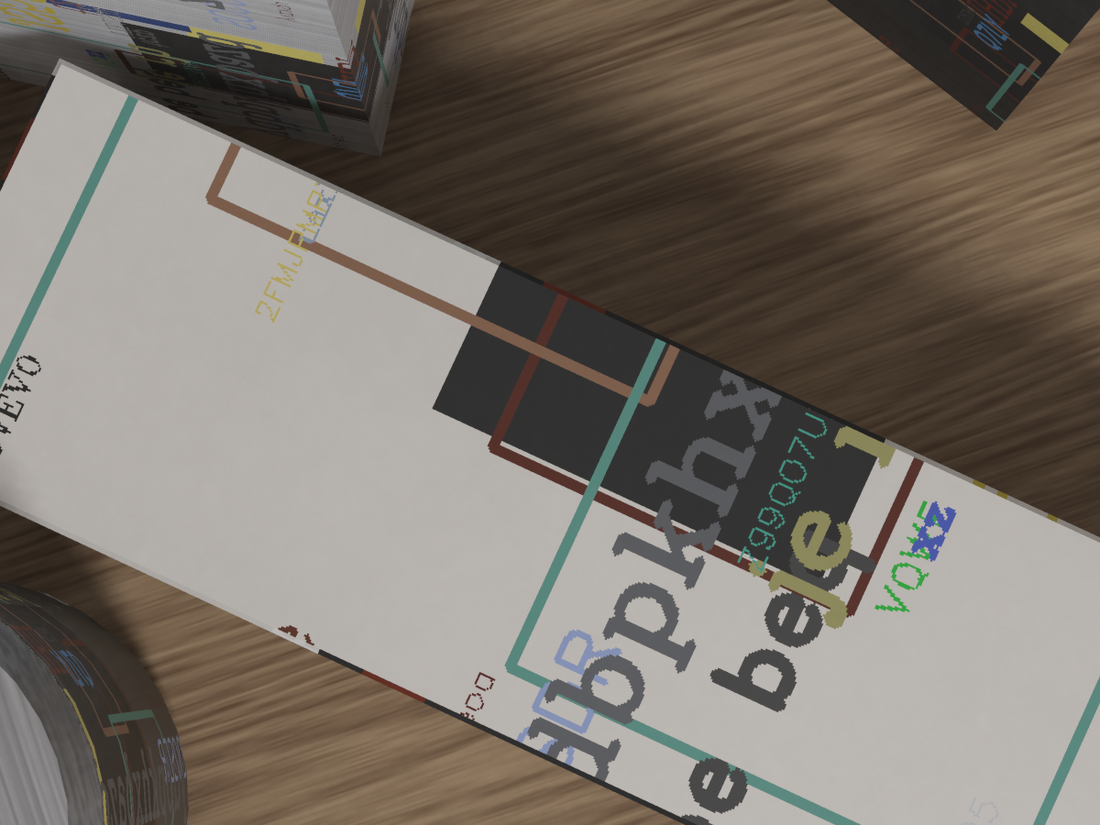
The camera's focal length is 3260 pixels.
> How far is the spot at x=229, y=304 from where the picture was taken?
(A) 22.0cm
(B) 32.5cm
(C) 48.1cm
C
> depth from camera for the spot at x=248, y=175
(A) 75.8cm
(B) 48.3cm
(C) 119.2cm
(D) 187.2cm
B
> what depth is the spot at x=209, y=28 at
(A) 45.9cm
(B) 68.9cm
A
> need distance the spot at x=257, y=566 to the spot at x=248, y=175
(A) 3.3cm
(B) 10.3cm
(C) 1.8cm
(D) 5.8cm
D
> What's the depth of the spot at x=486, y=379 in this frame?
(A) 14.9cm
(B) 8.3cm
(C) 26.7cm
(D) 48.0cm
D
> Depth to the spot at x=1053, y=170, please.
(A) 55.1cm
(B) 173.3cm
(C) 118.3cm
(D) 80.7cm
A
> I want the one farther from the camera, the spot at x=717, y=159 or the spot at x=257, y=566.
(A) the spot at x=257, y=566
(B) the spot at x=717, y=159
B
